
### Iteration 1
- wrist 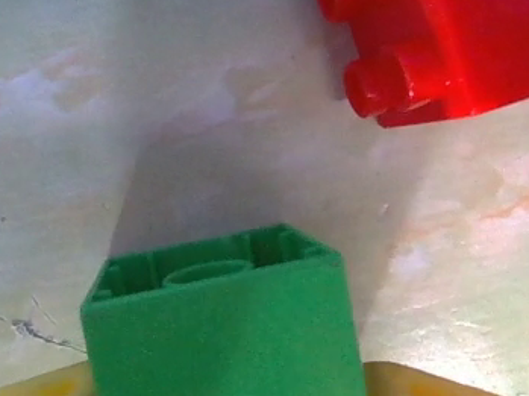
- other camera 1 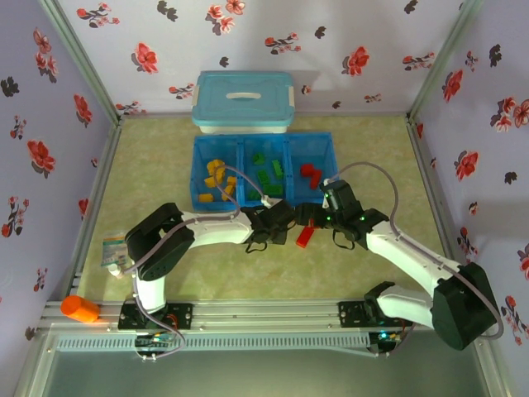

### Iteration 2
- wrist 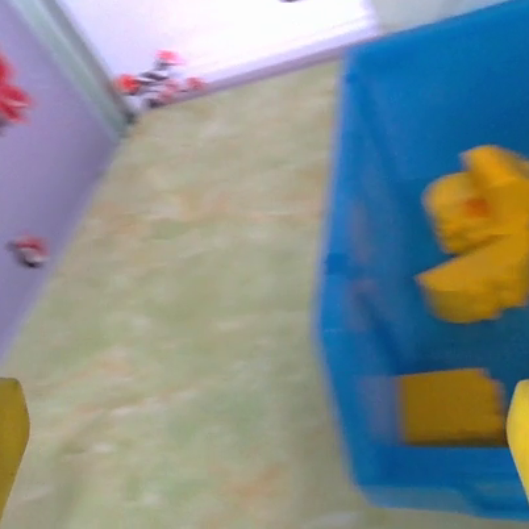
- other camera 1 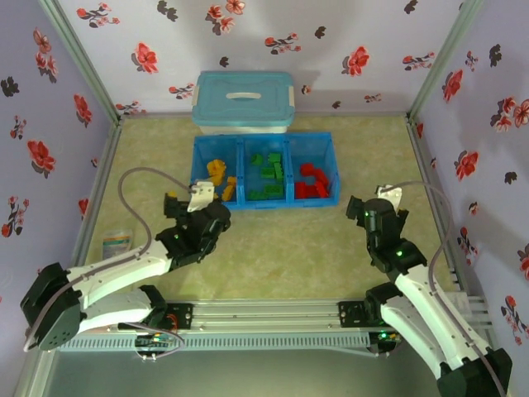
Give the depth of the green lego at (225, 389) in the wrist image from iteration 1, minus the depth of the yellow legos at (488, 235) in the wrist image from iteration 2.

-210 mm

